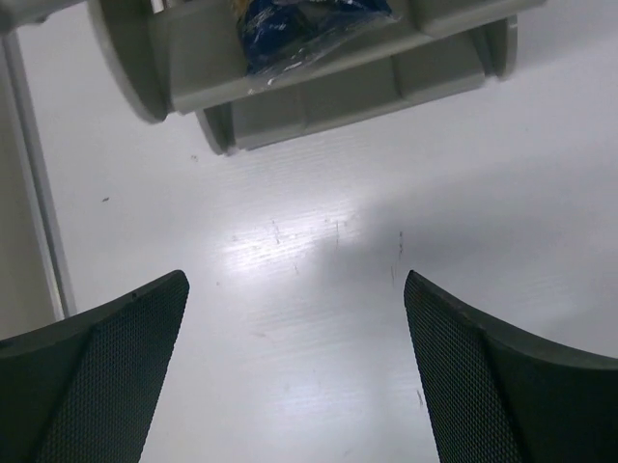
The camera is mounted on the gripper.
If you measured from the camera, would the grey rail at (29, 193) or the shelf at (318, 87) be closer?
The shelf
What's the distance between the shelf at (318, 87) and the point at (144, 275)?
232 millimeters
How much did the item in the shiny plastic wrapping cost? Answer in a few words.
Can't tell from the photo.
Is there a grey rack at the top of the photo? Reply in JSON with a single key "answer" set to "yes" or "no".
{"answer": "yes"}
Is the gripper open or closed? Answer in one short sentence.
The gripper is open.
